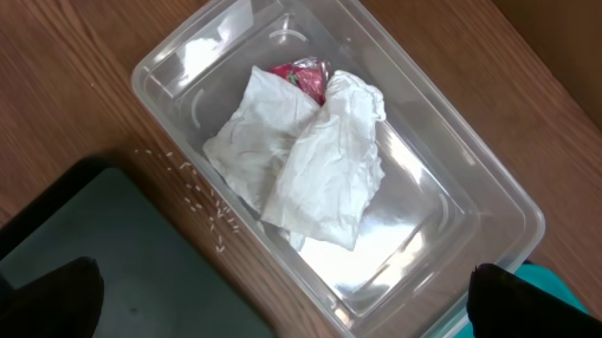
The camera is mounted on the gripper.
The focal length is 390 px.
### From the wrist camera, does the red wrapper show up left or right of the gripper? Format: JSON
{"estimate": "right"}

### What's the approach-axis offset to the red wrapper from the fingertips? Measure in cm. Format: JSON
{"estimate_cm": 30.9}

